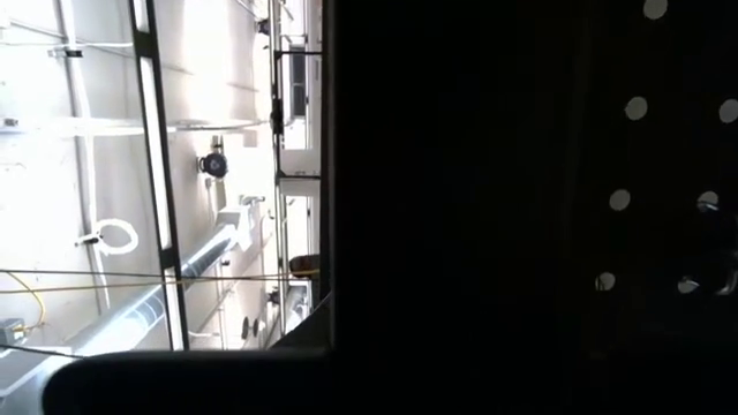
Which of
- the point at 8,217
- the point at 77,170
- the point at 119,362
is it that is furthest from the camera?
the point at 77,170

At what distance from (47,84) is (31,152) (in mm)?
390

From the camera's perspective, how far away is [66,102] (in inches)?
80.77

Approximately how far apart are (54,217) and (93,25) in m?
1.175

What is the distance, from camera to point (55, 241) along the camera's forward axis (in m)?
1.960

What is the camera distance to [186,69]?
289.5 centimetres

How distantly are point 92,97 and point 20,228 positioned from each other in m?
0.845

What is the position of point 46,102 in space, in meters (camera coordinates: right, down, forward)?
(-1.736, -0.581, 1.971)

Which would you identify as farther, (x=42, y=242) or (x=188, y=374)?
(x=42, y=242)

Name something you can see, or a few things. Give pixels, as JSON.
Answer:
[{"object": "dark holed panel", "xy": [624, 202]}]

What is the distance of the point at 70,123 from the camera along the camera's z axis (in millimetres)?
2062

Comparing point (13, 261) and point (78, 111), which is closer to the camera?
point (13, 261)

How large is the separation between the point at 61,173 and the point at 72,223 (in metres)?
0.274

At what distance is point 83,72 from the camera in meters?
2.149

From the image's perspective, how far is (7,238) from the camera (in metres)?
1.781

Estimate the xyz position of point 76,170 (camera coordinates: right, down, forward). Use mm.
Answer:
(-1660, -229, 2075)

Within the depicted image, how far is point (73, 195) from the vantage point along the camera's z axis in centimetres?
205.2

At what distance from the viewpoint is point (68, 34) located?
211.0cm
